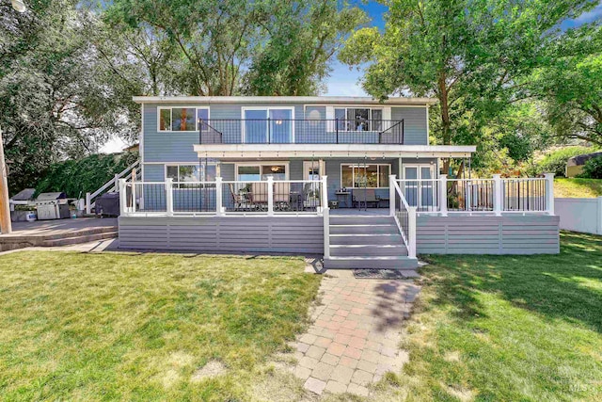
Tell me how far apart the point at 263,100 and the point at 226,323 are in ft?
35.1

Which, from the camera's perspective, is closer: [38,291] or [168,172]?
[38,291]

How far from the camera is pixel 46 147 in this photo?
14883 millimetres

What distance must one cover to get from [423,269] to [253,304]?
3876 millimetres

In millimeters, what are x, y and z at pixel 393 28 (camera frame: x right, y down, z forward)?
(4893, -9090, 13508)

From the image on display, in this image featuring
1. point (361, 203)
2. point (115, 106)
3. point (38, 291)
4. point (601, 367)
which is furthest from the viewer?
point (115, 106)

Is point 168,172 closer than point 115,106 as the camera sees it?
Yes

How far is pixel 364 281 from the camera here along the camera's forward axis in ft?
16.5

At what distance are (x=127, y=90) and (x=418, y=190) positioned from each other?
776 inches

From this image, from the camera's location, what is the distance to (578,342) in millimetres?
2943

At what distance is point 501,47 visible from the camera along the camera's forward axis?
35.4ft

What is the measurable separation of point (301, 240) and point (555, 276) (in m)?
5.43

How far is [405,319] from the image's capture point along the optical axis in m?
3.57

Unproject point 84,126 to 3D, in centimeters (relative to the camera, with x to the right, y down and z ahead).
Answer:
(-1515, -519, 1788)

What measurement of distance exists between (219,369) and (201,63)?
19.2 metres

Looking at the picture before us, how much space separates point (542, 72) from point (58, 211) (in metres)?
22.2

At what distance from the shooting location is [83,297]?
4.04m

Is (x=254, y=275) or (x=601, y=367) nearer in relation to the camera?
(x=601, y=367)

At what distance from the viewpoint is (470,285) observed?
4.71 metres

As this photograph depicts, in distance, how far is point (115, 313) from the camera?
11.9ft

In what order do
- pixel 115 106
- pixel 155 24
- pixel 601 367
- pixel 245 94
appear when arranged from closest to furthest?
pixel 601 367
pixel 155 24
pixel 115 106
pixel 245 94

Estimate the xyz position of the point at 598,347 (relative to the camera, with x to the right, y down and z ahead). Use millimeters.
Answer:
(3321, 1637, 2854)

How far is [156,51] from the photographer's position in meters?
19.2
